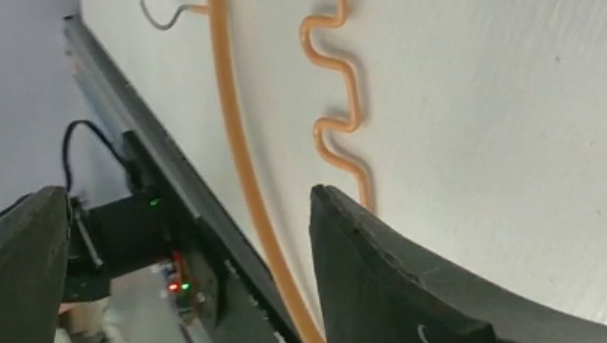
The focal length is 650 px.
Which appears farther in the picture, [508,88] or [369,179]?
[369,179]

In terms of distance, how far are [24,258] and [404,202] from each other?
7.72 inches

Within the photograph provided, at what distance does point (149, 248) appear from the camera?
528 mm

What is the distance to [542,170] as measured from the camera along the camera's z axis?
215 mm

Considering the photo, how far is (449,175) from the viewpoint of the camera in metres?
0.252

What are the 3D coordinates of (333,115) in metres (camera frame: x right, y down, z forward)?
(0.013, -0.026, 0.304)

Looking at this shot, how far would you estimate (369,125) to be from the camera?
0.929 feet

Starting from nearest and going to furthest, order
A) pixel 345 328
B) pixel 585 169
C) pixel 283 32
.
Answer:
pixel 345 328 → pixel 585 169 → pixel 283 32

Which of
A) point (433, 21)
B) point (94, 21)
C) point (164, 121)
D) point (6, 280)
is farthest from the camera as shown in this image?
point (94, 21)

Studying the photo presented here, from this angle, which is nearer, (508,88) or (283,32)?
(508,88)

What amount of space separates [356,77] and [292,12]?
0.051m

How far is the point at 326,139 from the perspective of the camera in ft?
1.033

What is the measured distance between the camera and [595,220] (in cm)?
20.6

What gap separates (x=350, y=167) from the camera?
0.297 m

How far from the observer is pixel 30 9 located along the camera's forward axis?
2.281 feet

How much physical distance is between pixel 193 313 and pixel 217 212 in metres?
0.132

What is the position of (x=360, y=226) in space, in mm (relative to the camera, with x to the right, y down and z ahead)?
(9, 9, 118)

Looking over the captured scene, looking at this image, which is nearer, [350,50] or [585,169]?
[585,169]

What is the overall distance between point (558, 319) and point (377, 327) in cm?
2.7

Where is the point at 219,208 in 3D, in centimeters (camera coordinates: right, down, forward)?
(-6.3, 2.7, 47.8)

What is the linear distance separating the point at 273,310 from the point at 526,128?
0.886 ft

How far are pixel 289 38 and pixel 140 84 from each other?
0.266 meters

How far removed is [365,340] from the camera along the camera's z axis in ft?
0.353
